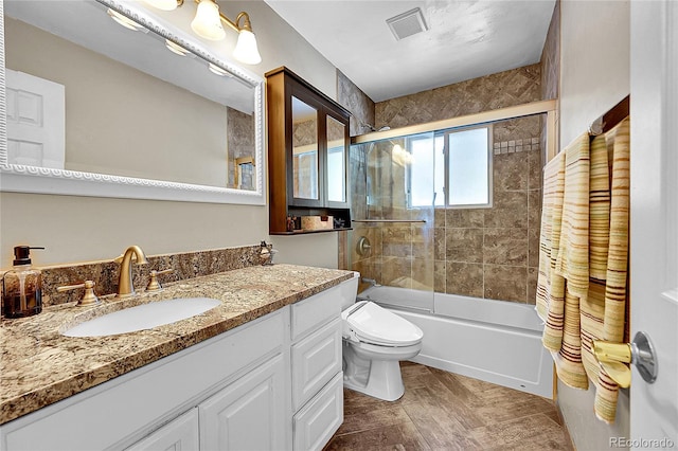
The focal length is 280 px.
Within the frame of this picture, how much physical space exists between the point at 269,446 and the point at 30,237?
103cm

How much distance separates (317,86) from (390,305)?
201 centimetres

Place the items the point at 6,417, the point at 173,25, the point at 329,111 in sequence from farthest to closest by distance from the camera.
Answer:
the point at 329,111 > the point at 173,25 > the point at 6,417

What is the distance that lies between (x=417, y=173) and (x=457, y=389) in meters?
1.79

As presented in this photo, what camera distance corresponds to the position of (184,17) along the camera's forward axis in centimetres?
130

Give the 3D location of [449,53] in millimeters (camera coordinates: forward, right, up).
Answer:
(2277, 902, 1403)

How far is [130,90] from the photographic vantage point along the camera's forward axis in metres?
1.10

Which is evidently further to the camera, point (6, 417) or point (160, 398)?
point (160, 398)

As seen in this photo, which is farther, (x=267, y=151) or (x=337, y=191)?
(x=337, y=191)

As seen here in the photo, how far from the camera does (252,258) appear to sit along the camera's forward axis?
5.25 ft

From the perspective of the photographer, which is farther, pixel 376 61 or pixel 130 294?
pixel 376 61

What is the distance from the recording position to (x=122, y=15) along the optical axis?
1.08 m

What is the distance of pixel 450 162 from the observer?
2840mm

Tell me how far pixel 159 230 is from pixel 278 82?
3.57 ft

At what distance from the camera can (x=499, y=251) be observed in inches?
104

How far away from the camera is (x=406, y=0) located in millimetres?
1724

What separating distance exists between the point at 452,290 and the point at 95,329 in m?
2.74

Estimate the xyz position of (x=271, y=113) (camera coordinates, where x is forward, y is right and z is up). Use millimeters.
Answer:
(1709, -411, 684)

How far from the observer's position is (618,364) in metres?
0.53

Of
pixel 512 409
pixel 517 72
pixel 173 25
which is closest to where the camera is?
pixel 173 25

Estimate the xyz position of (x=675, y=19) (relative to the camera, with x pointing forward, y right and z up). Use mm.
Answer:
(371, 447, 274)

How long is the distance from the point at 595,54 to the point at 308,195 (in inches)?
59.2

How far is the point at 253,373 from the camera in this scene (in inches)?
35.7
